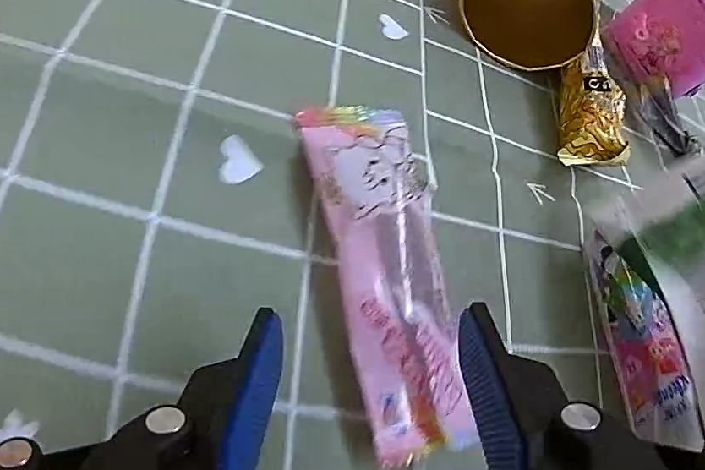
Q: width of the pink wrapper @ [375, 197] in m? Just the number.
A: 0.032
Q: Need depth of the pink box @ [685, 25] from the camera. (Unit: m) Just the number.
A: 0.274
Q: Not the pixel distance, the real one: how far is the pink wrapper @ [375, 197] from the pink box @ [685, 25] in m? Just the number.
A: 0.254
